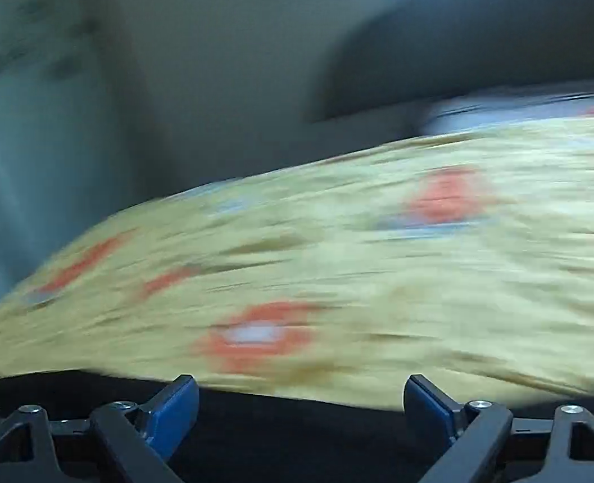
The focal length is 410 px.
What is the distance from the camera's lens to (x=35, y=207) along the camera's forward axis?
1114 mm

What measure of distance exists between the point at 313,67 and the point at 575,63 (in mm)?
930

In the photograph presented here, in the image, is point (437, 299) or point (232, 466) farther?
point (437, 299)

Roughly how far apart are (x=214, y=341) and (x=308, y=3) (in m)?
1.36

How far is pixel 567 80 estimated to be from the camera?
113.9cm

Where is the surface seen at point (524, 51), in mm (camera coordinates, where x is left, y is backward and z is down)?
(-743, -1152, -650)

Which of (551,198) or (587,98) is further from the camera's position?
(587,98)

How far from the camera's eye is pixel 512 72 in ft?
3.91

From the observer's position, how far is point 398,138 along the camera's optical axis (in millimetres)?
1428

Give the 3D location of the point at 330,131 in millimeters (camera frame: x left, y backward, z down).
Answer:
(-120, -1502, -404)

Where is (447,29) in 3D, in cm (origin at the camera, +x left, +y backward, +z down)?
(-49.1, -121.1, -71.4)

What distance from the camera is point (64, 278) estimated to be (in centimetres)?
61.8

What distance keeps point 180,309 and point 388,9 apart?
50.52 inches

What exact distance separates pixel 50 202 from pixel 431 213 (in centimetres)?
118.8

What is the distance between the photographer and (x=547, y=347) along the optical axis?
0.22m

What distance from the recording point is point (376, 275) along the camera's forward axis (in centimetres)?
35.4

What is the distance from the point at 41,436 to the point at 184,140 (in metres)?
1.75

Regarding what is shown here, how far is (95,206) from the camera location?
1.36 metres

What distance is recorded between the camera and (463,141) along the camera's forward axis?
646mm

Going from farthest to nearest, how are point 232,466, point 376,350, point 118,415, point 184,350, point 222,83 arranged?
point 222,83 → point 184,350 → point 376,350 → point 232,466 → point 118,415

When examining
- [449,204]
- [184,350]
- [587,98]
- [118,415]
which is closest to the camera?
[118,415]

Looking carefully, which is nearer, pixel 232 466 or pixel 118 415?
pixel 118 415

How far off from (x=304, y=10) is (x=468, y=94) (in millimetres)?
635
